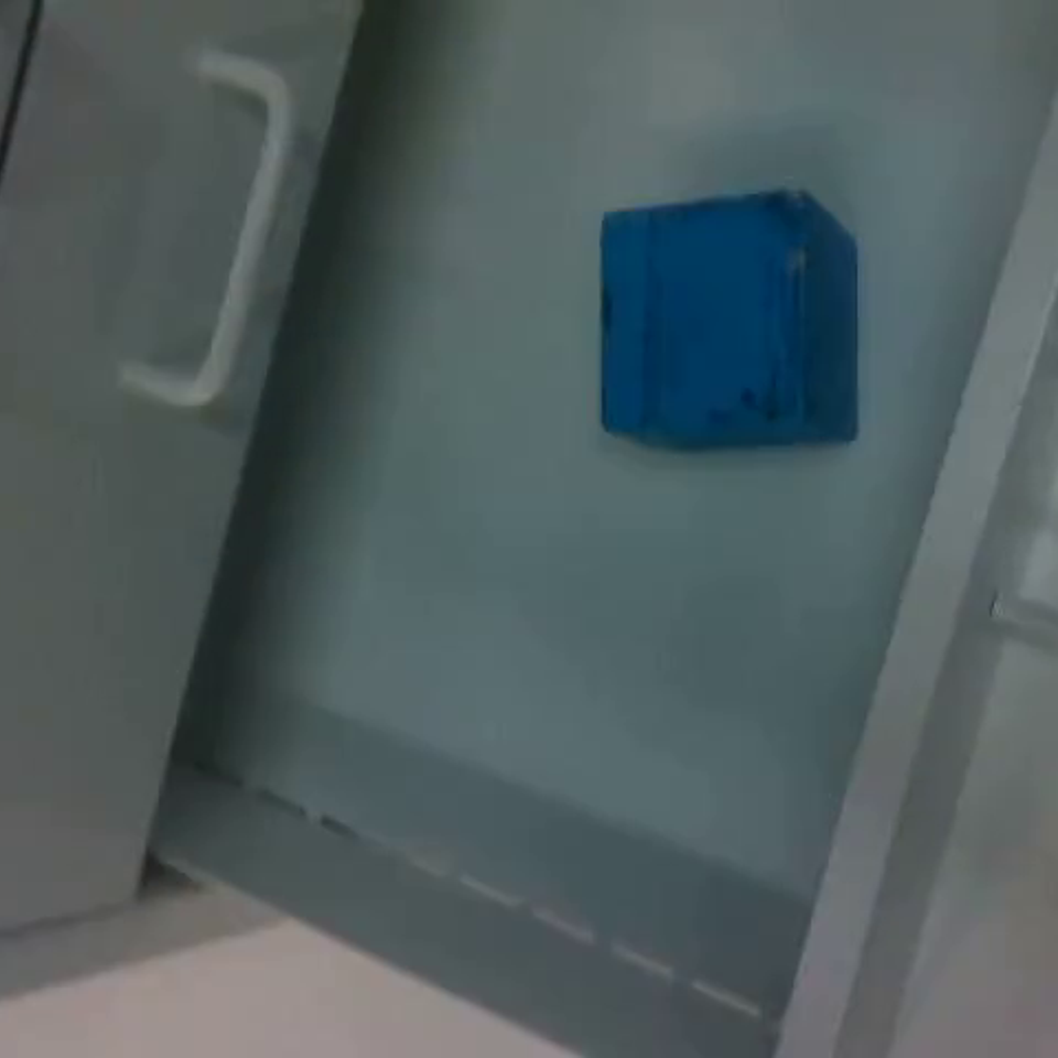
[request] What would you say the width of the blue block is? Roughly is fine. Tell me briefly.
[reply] 65 mm or so.
